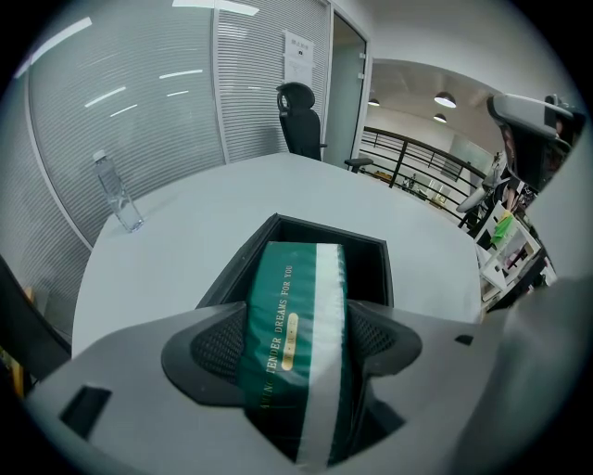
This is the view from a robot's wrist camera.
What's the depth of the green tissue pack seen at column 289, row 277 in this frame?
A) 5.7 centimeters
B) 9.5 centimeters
B)
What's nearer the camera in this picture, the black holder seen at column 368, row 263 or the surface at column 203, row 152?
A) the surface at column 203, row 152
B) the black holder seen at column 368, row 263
B)
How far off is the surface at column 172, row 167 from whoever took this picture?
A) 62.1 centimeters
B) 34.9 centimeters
A)
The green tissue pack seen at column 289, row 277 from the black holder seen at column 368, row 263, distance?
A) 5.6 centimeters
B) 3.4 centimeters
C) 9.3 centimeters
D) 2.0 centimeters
C)
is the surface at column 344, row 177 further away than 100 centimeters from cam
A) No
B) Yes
A)
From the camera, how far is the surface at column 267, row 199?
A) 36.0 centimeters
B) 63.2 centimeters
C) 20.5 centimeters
A)
